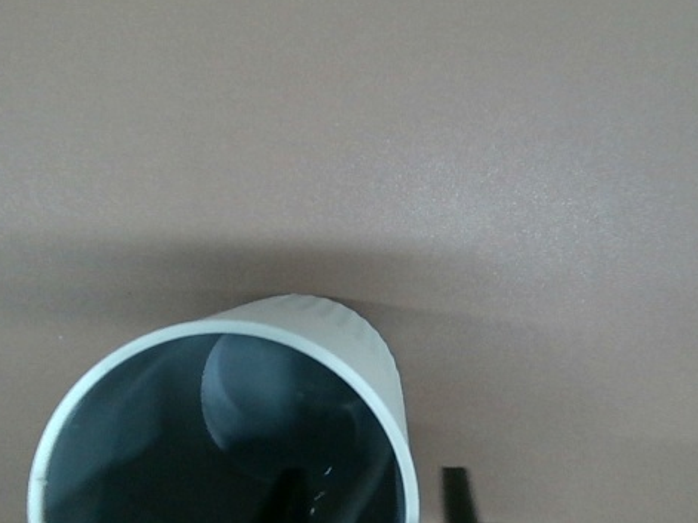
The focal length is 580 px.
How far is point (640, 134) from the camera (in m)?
0.21
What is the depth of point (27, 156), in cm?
20.6
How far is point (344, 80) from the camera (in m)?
0.21
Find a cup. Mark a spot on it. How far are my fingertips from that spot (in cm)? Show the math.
Where the fingertips would meet: pixel (373, 498), depth ~ 16.4 cm
Cup: pixel (162, 451), depth ~ 18.4 cm
Ahead = object depth - fingertip depth = 18.4 - 16.4 = 2.0 cm
Right of the fingertips ~ -7.0 cm
Down from the fingertips ~ -0.8 cm
Distance = sqrt(ahead**2 + right**2 + down**2) = sqrt(2.0**2 + (-7.0)**2 + (-0.8)**2) = 7.3 cm
